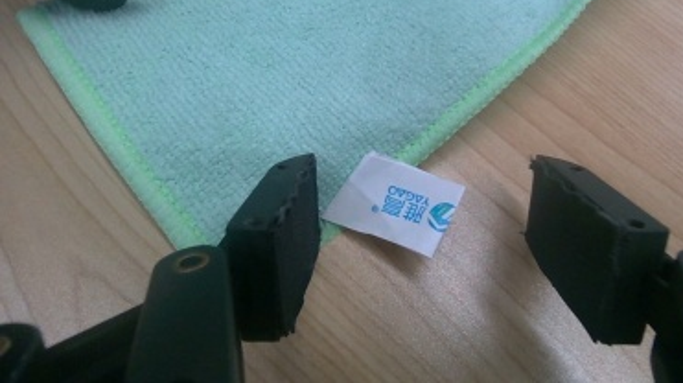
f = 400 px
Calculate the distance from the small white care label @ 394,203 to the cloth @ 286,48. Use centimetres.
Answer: The distance separating the small white care label @ 394,203 and the cloth @ 286,48 is roughly 6 centimetres.
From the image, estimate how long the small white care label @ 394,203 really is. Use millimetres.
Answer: The longest visible dimension of the small white care label @ 394,203 is 29 millimetres.
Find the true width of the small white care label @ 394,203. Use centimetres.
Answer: The real-world width of the small white care label @ 394,203 is close to 2 centimetres.
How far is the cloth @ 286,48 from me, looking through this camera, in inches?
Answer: Looking through the camera, the cloth @ 286,48 is about 5 inches away.
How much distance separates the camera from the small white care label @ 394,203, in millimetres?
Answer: The camera sees the small white care label @ 394,203 at a depth of 107 millimetres.
